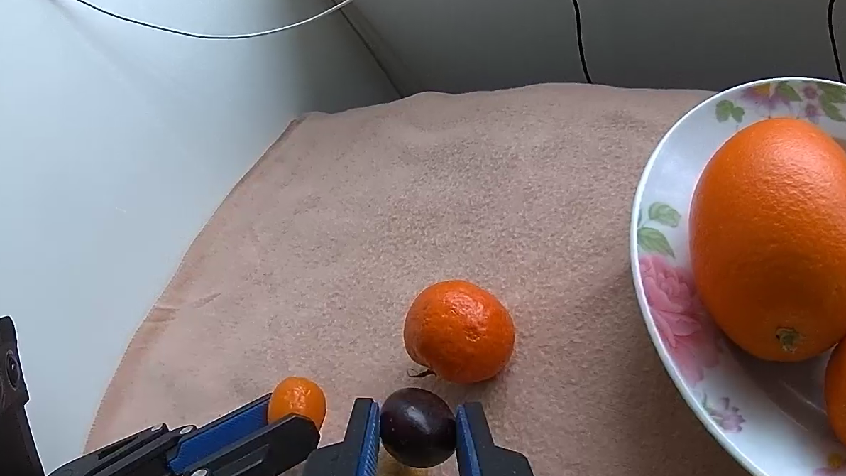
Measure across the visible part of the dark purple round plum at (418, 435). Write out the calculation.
Actual span ≈ 2.3 cm
Opposite edges: (418, 388), (418, 467)
Span in pixels = 467 − 388 = 79 px
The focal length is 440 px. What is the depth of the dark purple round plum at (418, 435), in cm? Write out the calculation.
Distance from the camera = focal length × actual span ÷ span in pixels = 440 × 2.3 ÷ 79 = 12.8 cm
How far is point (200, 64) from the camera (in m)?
0.327
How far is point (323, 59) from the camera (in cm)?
42.8
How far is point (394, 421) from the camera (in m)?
0.120
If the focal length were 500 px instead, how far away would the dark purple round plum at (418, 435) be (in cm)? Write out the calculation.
Distance from the camera = focal length × actual span ÷ span in pixels = 500 × 2.3 ÷ 79 = 14.6 cm
